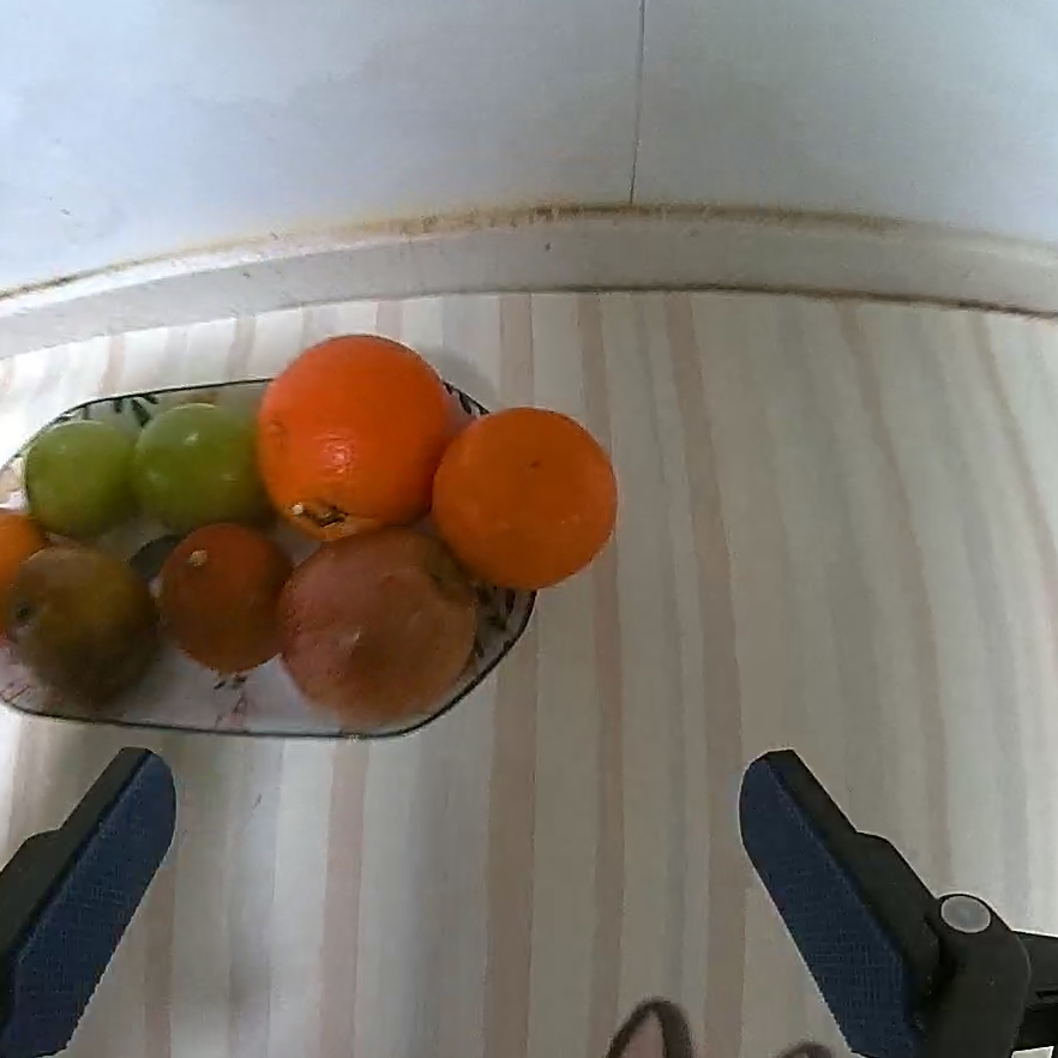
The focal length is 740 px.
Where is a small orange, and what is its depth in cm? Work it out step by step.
Pixel: (526, 493)
Edges: (460, 432), (591, 563)
Apparent span = sqrt((591 - 460)**2 + (563 - 432)**2) = 185 px
Physical span ~ 6.1 cm
Depth = focal length * physical span / apparent span = 740 * 6.1 / 185 = 24.4 cm
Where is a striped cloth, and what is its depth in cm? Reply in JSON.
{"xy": [822, 577], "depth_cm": 28.4}
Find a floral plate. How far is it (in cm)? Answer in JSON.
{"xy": [503, 644], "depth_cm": 26.4}
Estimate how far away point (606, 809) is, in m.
0.26
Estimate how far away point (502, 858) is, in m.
0.26
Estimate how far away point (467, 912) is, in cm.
25.1
